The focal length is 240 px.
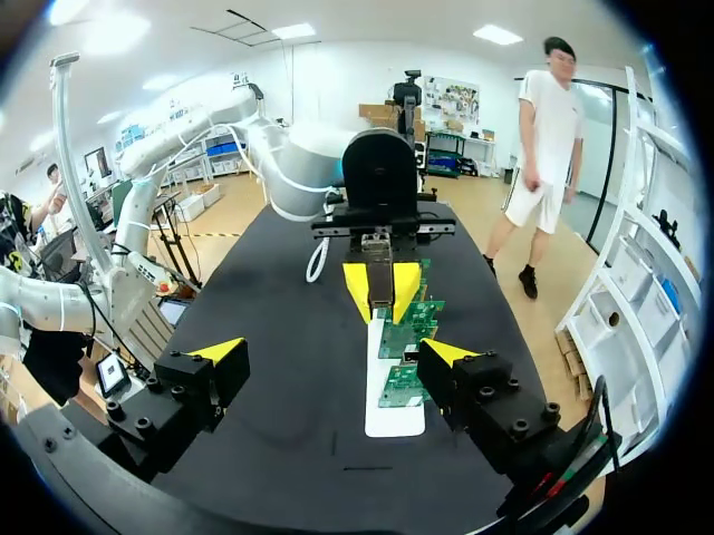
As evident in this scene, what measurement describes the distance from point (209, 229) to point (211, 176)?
2.580 m

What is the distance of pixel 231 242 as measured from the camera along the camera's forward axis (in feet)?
6.923

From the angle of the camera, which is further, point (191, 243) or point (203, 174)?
point (203, 174)

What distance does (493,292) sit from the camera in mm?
429

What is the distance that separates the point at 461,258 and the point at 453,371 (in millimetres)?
535

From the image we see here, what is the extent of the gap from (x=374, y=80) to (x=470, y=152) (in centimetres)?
226.3

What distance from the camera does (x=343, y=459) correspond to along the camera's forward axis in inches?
8.41

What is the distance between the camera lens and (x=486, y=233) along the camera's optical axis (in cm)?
204.9

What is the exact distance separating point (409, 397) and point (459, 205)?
9.294 ft

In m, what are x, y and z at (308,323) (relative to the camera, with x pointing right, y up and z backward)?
(-0.058, -0.112, -0.400)

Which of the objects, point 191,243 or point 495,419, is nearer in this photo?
point 495,419

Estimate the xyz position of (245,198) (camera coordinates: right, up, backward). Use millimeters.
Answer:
(-1340, 854, -3038)

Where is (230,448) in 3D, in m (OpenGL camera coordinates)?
(-0.149, -0.253, -0.213)

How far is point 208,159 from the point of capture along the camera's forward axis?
398.1 centimetres

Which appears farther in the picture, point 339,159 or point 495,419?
point 339,159

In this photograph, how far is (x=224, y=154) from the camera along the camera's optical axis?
3.980m

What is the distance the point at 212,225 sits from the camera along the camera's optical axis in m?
2.456

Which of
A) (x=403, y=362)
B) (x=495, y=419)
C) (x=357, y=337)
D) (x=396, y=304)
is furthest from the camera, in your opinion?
(x=357, y=337)

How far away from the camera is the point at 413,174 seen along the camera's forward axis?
0.633ft

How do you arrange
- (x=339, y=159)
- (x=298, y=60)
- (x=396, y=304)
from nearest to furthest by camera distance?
(x=396, y=304)
(x=339, y=159)
(x=298, y=60)

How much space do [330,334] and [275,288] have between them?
169mm

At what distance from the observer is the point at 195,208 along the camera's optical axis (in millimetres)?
2702

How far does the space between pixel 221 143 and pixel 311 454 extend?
17.150 feet
